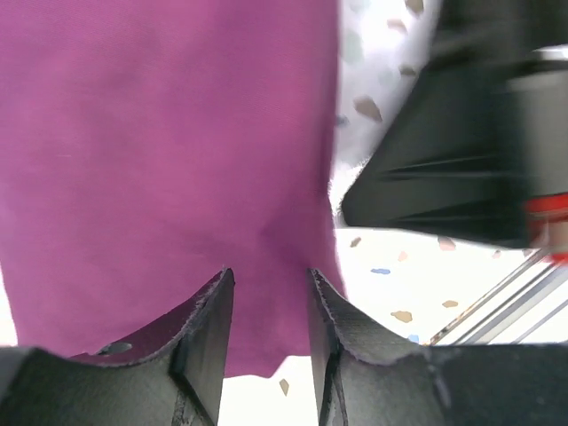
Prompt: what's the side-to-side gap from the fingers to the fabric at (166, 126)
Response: Left: 2.1 inches.

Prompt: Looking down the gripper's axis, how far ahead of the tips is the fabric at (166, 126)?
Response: Roughly 2.7 inches.

